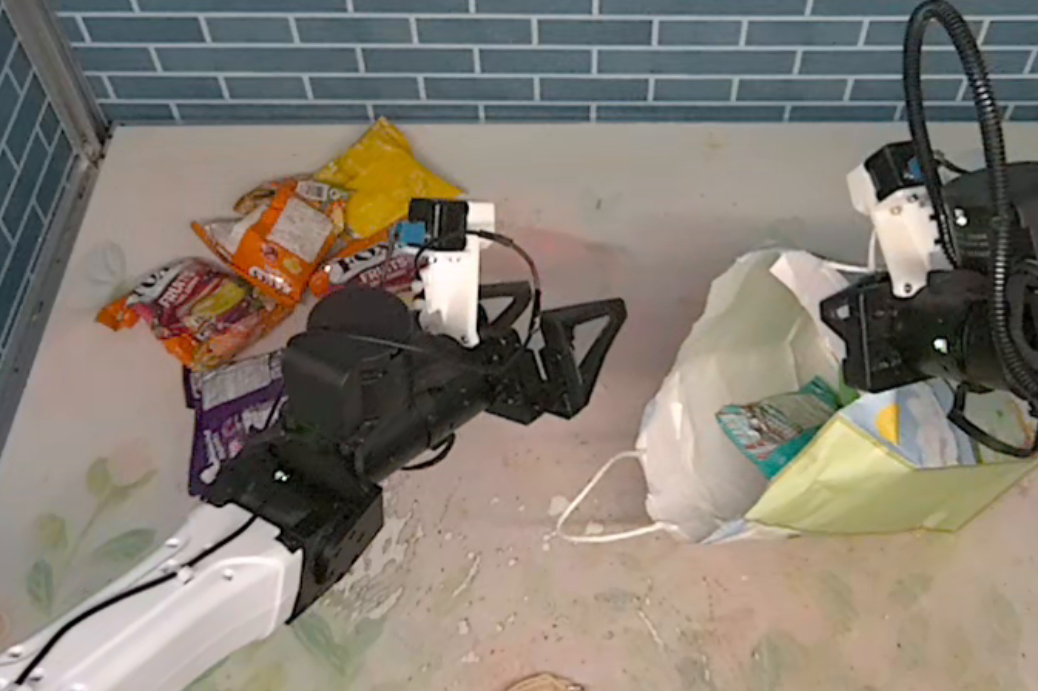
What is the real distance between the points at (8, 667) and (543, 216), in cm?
75.4
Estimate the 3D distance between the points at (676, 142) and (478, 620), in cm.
56.6
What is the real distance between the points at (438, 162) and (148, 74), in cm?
33.2
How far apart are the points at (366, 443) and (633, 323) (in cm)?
19.6
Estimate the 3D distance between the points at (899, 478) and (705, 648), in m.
0.229
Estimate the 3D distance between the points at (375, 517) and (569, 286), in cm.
50.1
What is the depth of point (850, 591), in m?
0.913
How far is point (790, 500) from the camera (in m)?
0.782
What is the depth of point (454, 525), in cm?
95.2
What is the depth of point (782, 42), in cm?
119.3
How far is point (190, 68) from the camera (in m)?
1.238
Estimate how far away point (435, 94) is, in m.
1.265
